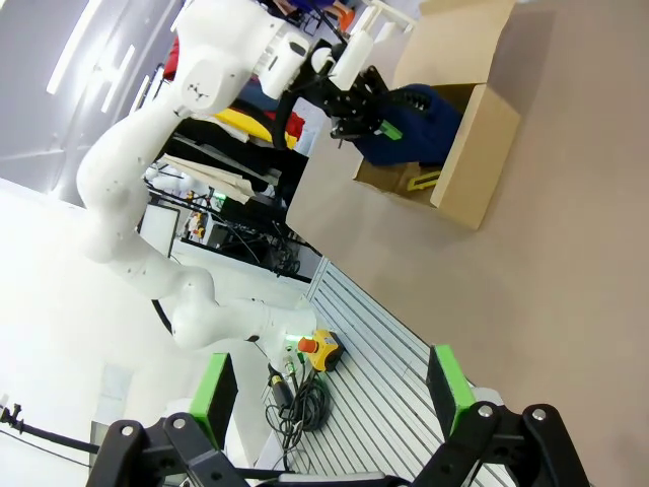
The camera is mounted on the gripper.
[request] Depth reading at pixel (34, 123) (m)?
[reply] 2.35
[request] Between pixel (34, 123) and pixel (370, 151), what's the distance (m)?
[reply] 3.28
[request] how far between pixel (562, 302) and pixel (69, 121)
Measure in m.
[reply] 4.43
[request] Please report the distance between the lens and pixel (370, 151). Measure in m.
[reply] 0.58
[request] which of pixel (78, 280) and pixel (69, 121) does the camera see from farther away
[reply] pixel (69, 121)
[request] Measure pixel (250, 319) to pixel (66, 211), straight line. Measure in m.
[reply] 1.47
